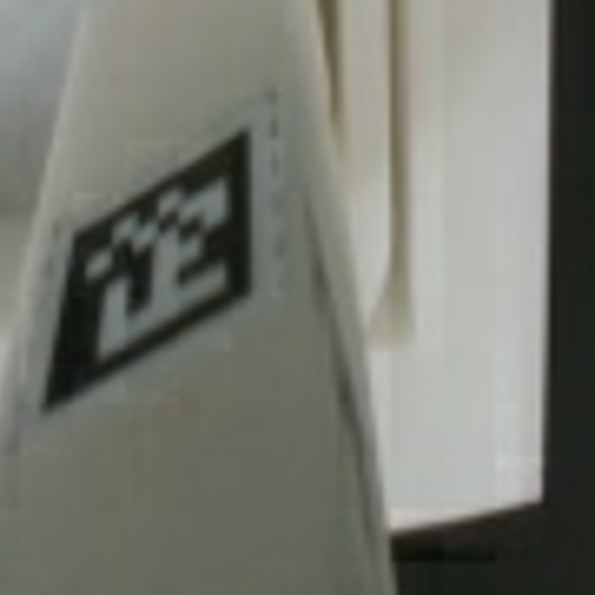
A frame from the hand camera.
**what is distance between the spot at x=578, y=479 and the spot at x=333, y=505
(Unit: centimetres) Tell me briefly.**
I get 15 centimetres.

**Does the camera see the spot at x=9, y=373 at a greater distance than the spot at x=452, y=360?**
no

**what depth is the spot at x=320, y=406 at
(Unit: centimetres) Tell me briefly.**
It's about 8 centimetres away.

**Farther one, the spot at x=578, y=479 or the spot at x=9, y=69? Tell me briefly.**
The spot at x=578, y=479 is farther.

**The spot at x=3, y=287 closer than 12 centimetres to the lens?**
no

